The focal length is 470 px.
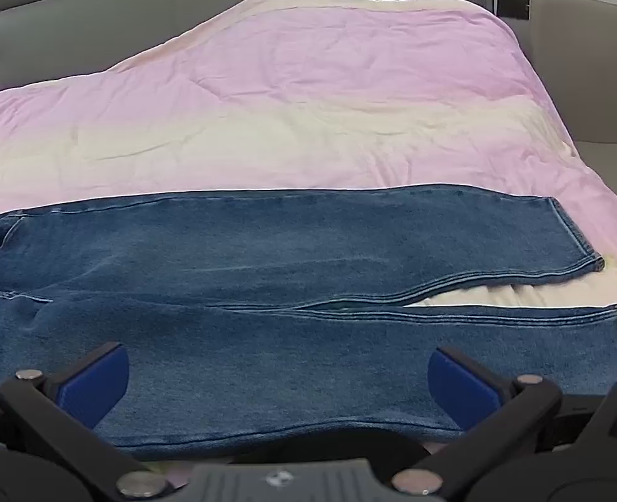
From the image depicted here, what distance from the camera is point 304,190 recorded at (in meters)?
0.702

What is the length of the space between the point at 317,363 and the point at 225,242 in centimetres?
23.3

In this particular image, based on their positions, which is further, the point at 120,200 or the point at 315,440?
the point at 120,200

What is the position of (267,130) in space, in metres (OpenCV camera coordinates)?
(-0.074, -0.222, 0.846)

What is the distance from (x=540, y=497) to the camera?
53 mm

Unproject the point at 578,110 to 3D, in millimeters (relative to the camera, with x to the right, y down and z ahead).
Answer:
(790, -401, 1171)

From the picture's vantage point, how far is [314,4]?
3.748 ft

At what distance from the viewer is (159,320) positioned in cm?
48.8

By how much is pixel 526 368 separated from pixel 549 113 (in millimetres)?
713

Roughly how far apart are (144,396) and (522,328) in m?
0.407

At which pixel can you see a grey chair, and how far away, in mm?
[600,116], 1177 mm

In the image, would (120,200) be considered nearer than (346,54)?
Yes

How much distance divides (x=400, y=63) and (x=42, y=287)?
85.0 centimetres

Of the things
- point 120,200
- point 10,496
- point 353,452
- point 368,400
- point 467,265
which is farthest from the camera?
point 120,200

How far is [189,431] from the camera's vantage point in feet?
1.326

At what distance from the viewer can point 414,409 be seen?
422mm

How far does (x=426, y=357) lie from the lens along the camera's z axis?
0.463 metres

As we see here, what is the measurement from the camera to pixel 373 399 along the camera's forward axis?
43.5cm
